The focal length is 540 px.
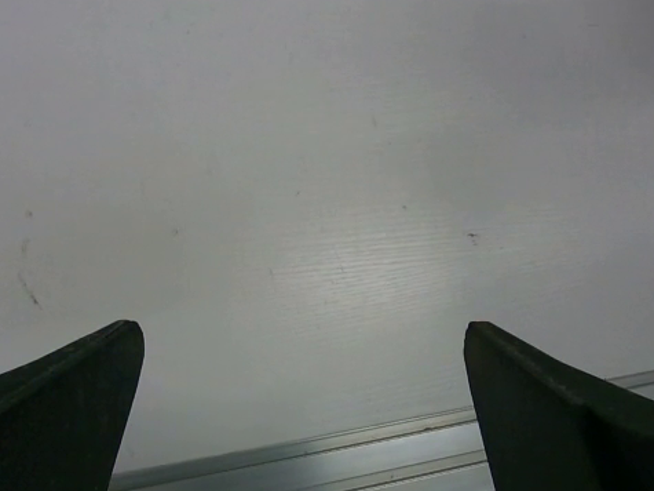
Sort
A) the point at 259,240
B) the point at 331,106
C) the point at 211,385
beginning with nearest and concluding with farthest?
1. the point at 211,385
2. the point at 259,240
3. the point at 331,106

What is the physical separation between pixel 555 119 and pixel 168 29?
29.0 centimetres

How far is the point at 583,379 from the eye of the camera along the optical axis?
9.8 cm

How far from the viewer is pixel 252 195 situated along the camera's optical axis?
1.195 ft

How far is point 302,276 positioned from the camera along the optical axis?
14.17 inches

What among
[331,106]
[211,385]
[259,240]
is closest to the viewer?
[211,385]

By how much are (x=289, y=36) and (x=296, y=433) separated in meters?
0.274

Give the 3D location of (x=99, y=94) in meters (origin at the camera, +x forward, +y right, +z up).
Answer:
(0.360, -0.151, 0.100)

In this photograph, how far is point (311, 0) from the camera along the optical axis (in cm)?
39.8

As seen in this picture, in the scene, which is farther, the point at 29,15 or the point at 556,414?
the point at 29,15

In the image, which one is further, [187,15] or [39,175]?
[187,15]

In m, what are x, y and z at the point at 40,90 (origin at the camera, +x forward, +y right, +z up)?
(0.354, -0.188, 0.101)

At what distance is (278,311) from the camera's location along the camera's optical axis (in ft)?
1.158

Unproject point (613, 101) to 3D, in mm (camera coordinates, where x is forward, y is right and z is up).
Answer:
(425, 224, 112)

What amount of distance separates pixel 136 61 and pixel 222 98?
0.062 m

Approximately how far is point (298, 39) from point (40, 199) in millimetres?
206

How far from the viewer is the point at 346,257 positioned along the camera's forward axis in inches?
14.45

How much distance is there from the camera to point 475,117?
40.3 cm

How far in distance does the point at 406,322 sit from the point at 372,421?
0.230ft

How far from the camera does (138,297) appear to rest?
0.340 metres

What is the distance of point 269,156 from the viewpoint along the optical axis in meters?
0.371

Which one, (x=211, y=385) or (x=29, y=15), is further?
(x=29, y=15)

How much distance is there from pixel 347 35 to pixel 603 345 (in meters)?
0.292
